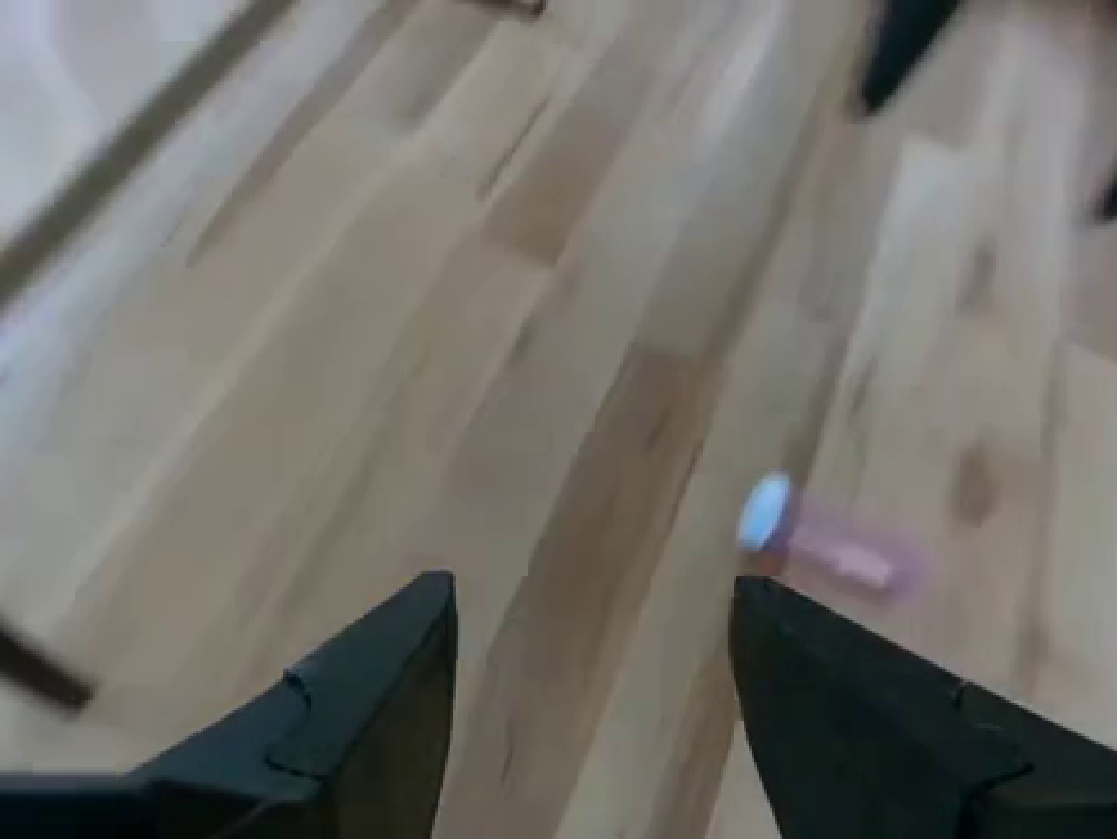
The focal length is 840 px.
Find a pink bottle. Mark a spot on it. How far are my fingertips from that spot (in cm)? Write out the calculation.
Where the fingertips would meet: at (610, 615), depth ≈ 11.0 cm
Pink bottle: at (793, 531), depth ≈ 31.9 cm
Ahead = object depth - fingertip depth = 31.9 - 11.0 = 20.9 cm
Right of the fingertips ≈ 9.0 cm
Down from the fingertips ≈ 0.5 cm
Total distance = √(ahead² + right² + down²) = √(20.9² + 9.0² + 0.5²) = 22.8 cm
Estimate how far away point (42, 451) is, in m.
0.300
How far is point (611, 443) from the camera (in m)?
0.329
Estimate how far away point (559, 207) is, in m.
0.385
